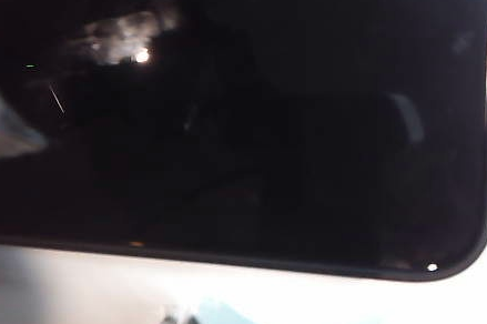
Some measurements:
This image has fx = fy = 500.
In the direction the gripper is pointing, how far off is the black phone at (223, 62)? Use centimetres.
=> Looks like 3.6 centimetres.
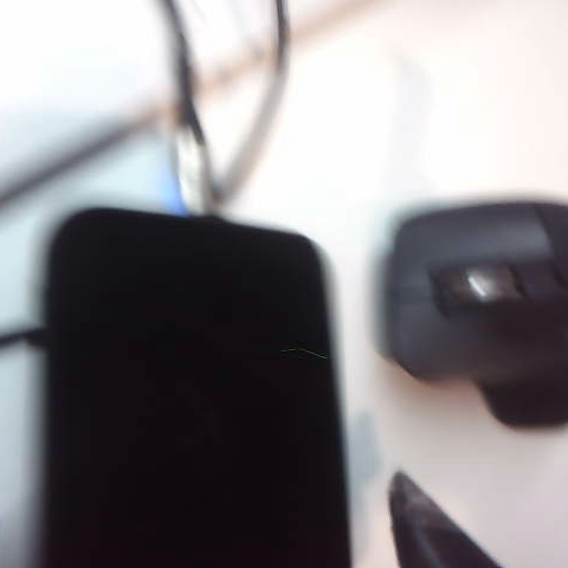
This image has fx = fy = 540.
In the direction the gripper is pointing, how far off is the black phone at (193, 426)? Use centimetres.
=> Looks like 3.5 centimetres.
